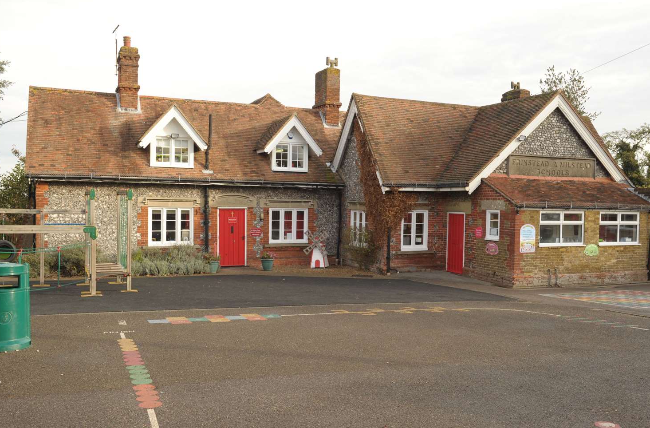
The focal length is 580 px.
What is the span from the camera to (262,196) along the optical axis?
2285 cm

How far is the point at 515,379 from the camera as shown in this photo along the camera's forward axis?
8.01 metres

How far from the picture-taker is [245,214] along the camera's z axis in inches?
893

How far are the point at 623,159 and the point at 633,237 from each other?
68.1 feet

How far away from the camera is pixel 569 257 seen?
1908cm

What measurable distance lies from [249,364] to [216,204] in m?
14.2

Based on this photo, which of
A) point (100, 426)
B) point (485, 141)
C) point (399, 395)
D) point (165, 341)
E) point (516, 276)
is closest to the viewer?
point (100, 426)

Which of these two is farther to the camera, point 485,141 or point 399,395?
point 485,141

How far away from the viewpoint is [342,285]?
58.7ft

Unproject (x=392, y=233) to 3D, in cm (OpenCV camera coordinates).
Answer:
(243, 70, 2103)

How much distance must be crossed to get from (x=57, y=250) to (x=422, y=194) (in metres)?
12.6

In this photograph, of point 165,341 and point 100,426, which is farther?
point 165,341

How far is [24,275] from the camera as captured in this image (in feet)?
30.3

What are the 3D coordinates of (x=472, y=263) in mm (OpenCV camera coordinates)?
(5135, 1704, 20216)

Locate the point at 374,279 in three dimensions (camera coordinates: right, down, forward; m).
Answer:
(1.70, 2.23, 19.99)

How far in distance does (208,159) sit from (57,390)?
16.0 meters

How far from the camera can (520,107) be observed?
21576 mm

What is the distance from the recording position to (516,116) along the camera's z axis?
69.6 feet

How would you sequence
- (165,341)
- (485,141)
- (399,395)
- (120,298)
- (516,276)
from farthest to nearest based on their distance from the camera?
(485,141) > (516,276) > (120,298) > (165,341) > (399,395)

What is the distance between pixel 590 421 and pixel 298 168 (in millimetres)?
18322

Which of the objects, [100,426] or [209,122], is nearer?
[100,426]

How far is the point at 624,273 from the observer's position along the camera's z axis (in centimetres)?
2027

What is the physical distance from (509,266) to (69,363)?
13.6m
